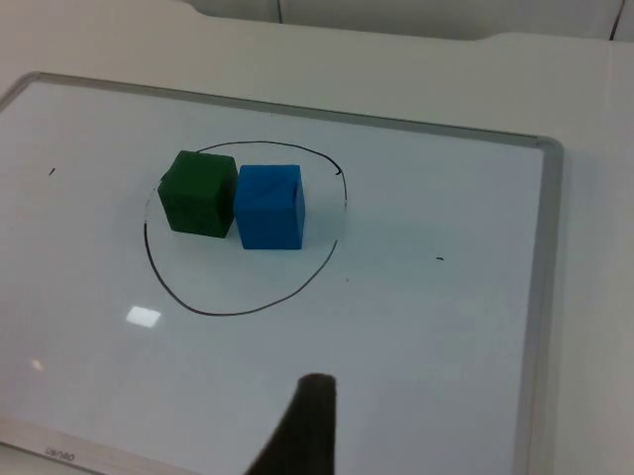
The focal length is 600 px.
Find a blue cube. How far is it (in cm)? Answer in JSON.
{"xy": [269, 207], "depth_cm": 45.6}
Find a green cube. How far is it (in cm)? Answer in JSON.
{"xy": [199, 193], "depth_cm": 47.7}
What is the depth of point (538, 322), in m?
0.44
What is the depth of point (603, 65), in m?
0.64
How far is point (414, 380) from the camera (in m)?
0.41
